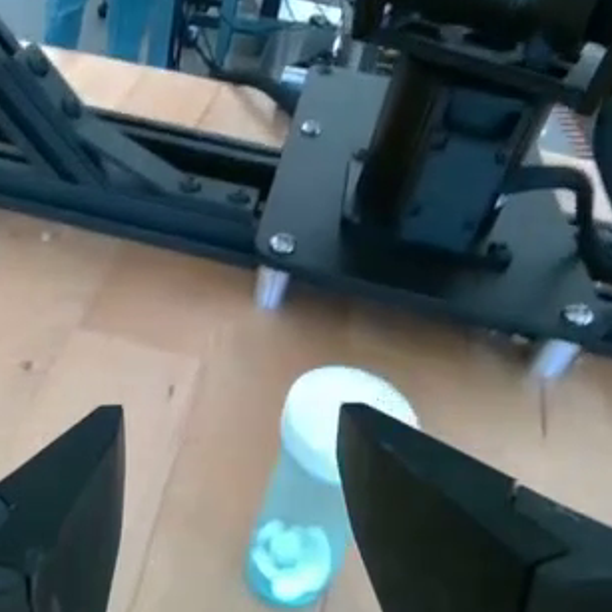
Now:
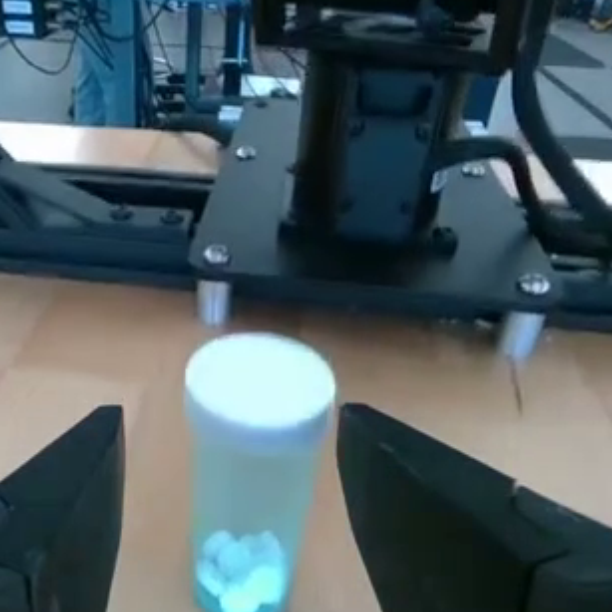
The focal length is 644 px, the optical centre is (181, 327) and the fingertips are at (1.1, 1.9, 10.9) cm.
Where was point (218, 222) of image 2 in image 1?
[285, 207]
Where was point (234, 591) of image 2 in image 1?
[283, 575]
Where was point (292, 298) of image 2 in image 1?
[345, 291]
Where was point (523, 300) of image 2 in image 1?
[565, 329]
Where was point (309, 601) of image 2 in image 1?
[352, 588]
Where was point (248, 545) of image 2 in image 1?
[298, 535]
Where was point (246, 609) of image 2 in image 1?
[293, 591]
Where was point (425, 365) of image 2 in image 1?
[459, 372]
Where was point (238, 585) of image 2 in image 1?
[287, 570]
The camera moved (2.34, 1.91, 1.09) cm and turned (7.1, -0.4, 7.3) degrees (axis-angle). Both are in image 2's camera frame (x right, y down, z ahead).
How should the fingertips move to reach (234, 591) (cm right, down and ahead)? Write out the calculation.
In image 1: (283, 575)
Lens distortion: small
Corrected for the turn = (283, 575) rotated by (-7.1, 0.4, -7.3) degrees = (331, 655)
Parallax in x = 331 - 234 = 97 px
Pixels from centre = 331 - 181 = 150 px
Depth = (focal length × move right - pixels from centre × move ahead) / parallax = (644 × 2.34 - 150 × 1.09) / 97 = (1506.96 - 163.5) / 97 = 1343.46 / 97 = 13.9 cm
Right of the camera = (x - centre x) × depth / focal length = (234 - 181) × 13.9 / 644 = 1.1 cm
Down from the camera = (y - centre y) × depth / focal length = (591 - 327) × 13.9 / 644 = 5.7 cm
Offset = (right, down, depth) - fingertips = (1.1, 5.7, 13.9) - (1.1, 1.9, 10.9) = (0.0, 3.8, 3.0) cm
Would the fingertips close on that exact spot? no
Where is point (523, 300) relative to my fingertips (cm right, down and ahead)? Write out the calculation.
In image 1: (565, 329)
Lens distortion: small
Corrected for the turn = (565, 329) rotated by (-7.1, 0.4, -7.3) degrees = (575, 359)
Parallax in y = 359 - 300 = 59 px
Pixels from centre = 359 - 327 = 32 px
Depth = (focal length × move down - pixels from centre × move ahead) / parallax = (644 × 1.91 - 32 × 1.09) / 59 = (1230.04 - 34.88) / 59 = 1195.16 / 59 = 20.3 cm
Right of the camera = (x - centre x) × depth / focal length = (523 - 181) × 20.3 / 644 = 10.8 cm
Down from the camera = (y - centre y) × depth / focal length = (300 - 327) × 20.3 / 644 = -0.9 cm
Offset = (right, down, depth) - fingertips = (10.8, -0.9, 20.3) - (1.1, 1.9, 10.9) = (9.7, -2.8, 9.4) cm
Would the fingertips close on that exact spot? no
